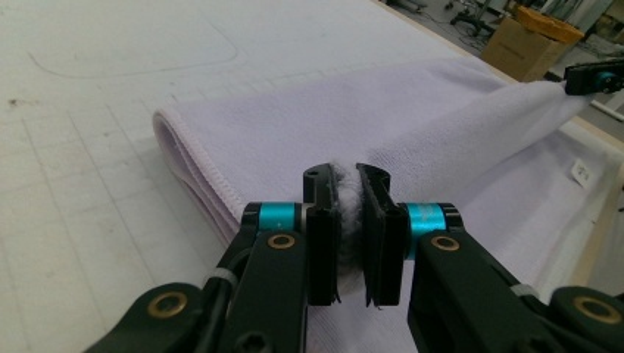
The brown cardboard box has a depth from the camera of 2.31 meters.
